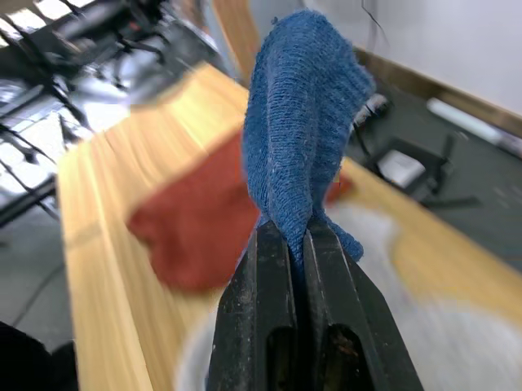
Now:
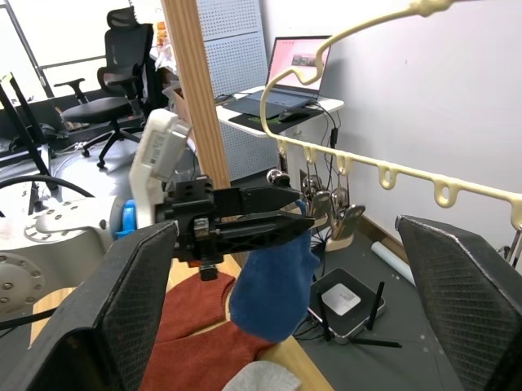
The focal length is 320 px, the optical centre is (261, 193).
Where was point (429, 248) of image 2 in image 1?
on the gripper
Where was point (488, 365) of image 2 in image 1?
on the gripper
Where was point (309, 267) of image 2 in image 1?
moved
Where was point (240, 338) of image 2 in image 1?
hidden
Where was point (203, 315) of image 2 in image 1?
hidden
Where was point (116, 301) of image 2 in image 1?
on the gripper
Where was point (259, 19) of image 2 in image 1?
out of view
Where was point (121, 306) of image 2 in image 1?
on the gripper
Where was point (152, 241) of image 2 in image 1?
on the gripper
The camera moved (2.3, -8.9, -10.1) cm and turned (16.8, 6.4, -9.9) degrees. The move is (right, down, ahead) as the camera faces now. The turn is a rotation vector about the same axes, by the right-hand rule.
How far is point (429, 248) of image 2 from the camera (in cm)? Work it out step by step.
In image 1: it moves with the camera, so can't triangulate
Depth ≈ 8.9 cm
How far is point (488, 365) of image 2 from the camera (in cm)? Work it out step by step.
In image 1: it moves with the camera, so can't triangulate
Depth ≈ 6.5 cm
